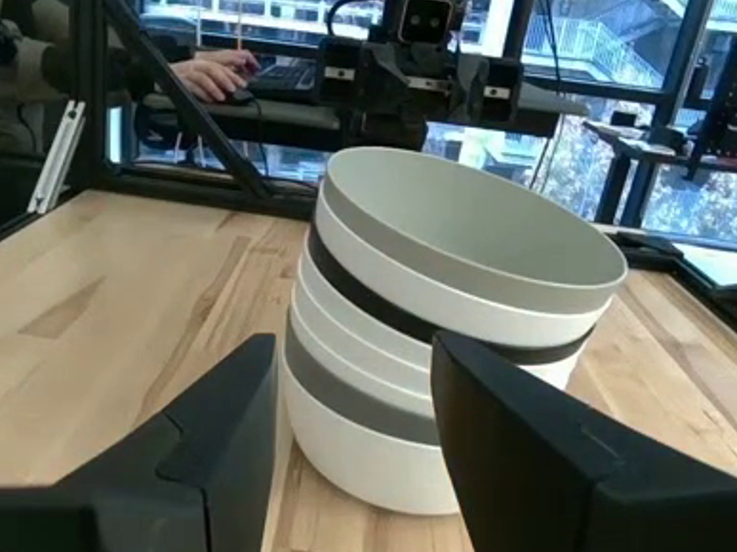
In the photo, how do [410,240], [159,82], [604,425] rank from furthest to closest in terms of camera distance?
1. [159,82]
2. [410,240]
3. [604,425]

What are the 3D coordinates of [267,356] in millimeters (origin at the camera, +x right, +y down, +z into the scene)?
(-16, 12, 94)

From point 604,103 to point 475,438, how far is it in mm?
3967

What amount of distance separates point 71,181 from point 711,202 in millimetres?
3703

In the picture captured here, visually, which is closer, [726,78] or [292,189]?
[292,189]

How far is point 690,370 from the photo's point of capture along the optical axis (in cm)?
55.0

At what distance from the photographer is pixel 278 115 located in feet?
3.543

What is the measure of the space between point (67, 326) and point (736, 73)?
93.09 inches

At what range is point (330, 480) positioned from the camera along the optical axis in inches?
13.23

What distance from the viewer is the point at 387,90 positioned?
0.528m

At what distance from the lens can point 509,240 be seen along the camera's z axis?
0.385 m

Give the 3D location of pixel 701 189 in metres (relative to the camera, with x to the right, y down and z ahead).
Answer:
(1.830, -0.484, 3.596)

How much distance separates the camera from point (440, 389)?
0.102 m

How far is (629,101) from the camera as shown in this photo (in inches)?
144.79

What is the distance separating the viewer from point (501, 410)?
7.8 centimetres

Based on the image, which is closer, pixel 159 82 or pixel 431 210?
pixel 431 210

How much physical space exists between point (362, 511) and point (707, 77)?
3.995m

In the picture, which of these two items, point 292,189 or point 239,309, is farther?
point 292,189

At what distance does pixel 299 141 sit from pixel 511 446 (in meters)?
1.065

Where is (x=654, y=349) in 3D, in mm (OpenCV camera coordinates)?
(249, 64, 574)

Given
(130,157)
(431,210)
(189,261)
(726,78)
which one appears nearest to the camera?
(431,210)

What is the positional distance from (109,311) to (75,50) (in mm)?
377

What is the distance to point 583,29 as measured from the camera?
3.528 m
